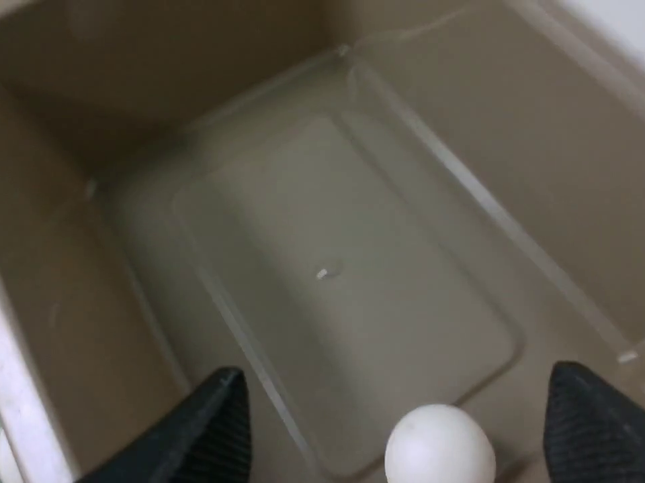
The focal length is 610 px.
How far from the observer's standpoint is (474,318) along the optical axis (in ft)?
0.861

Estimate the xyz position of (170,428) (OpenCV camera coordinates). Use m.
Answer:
(-0.022, 0.028, 0.093)

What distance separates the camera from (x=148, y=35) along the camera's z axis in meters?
0.298

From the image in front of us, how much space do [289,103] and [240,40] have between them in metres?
0.042

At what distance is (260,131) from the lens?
335 millimetres

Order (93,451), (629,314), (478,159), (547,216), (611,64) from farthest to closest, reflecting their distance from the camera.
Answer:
(478,159) → (547,216) → (629,314) → (611,64) → (93,451)

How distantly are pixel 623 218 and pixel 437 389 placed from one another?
0.100m

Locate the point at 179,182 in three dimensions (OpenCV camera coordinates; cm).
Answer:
(-7.3, -3.1, 32.4)

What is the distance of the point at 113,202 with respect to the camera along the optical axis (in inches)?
12.72

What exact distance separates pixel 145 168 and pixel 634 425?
290 millimetres

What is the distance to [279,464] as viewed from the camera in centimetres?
24.4

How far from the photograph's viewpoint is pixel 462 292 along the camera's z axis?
270 mm

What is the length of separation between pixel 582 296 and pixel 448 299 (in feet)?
0.191

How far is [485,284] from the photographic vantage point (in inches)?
10.63

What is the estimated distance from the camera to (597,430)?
0.089 meters

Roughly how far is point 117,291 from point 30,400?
0.108 meters

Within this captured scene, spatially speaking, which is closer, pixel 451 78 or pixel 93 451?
pixel 93 451

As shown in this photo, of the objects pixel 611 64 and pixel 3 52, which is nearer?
pixel 611 64

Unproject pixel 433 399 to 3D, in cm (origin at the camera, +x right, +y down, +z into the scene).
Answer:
(4.5, 6.5, 24.6)

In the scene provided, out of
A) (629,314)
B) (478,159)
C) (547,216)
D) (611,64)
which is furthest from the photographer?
(478,159)

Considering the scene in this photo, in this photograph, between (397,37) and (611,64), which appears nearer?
(611,64)

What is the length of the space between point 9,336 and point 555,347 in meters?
0.201

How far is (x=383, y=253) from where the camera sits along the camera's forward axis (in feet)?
0.937
